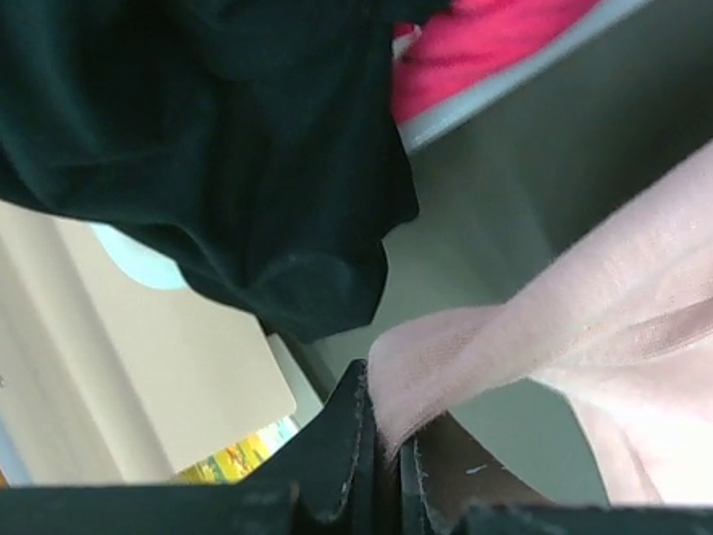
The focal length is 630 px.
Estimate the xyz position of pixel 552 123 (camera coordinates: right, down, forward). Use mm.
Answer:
(69, -50, 220)

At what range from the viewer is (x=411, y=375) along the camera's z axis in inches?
4.45

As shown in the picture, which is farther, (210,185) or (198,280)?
(198,280)

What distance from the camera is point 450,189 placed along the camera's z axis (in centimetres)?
26.6

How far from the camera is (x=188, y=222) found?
185 mm

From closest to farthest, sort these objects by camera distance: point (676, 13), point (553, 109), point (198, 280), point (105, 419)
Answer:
point (676, 13)
point (553, 109)
point (198, 280)
point (105, 419)

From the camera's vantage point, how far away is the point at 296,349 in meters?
0.384

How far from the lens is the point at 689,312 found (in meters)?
0.185

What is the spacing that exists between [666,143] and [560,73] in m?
0.042

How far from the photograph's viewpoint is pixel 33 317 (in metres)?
0.401

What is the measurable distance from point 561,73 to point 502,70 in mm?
33

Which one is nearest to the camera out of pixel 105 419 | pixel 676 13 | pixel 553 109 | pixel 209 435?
pixel 676 13

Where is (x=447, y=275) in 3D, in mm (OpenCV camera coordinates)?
(42, 4, 292)

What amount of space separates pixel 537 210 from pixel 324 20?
0.127 m

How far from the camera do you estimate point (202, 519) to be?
3.3cm

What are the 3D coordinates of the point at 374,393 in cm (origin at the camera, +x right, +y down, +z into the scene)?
(0.3, 2.4, 11.7)

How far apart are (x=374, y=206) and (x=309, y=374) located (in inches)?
8.33

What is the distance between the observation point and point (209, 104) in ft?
0.574

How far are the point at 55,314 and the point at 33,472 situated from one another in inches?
4.61

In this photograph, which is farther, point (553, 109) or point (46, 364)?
point (46, 364)

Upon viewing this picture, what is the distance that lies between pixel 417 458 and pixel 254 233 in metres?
0.131

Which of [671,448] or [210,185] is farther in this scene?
[671,448]

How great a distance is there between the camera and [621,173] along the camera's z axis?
21.7 centimetres
